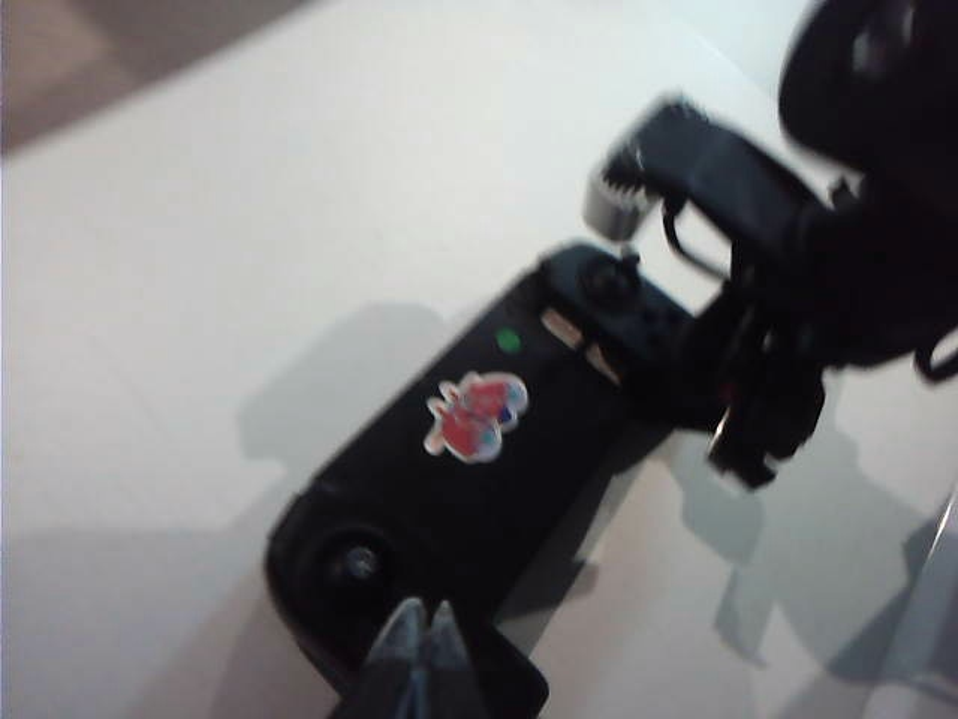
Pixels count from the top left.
The approach-axis offset between the TCP and the remote is 6 inches.
